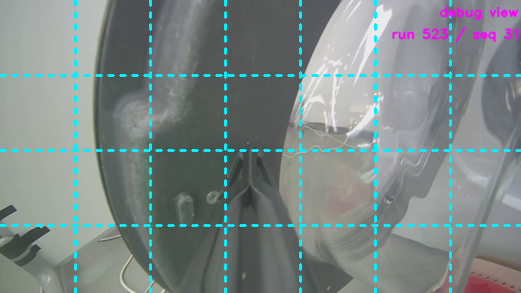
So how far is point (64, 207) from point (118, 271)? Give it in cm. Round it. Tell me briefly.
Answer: Looks like 29 cm.
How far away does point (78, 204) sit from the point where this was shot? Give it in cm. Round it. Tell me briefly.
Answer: It's roughly 64 cm from the lens.
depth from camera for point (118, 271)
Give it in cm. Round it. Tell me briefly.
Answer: The depth is 68 cm.
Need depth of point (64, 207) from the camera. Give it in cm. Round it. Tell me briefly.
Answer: Somewhere near 62 cm.
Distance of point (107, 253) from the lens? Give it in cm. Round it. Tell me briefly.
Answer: Around 75 cm.
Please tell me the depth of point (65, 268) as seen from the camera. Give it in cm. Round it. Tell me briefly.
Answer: It's 69 cm away.
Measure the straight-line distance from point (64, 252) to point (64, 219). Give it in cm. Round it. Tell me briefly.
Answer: About 13 cm apart.
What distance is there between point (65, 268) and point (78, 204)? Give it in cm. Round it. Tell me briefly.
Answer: Estimated: 28 cm.
